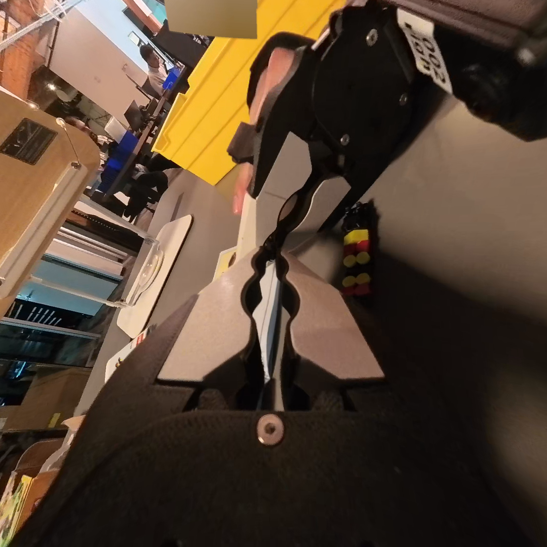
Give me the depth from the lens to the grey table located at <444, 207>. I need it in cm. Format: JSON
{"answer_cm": 12.9}
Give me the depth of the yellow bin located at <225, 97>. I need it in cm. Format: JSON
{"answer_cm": 28.2}
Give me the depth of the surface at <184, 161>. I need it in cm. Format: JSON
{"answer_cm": 35.3}
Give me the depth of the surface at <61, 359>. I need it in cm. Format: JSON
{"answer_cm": 434.6}
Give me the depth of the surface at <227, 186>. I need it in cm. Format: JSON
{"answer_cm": 36.1}
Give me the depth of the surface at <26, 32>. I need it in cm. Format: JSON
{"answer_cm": 409.0}
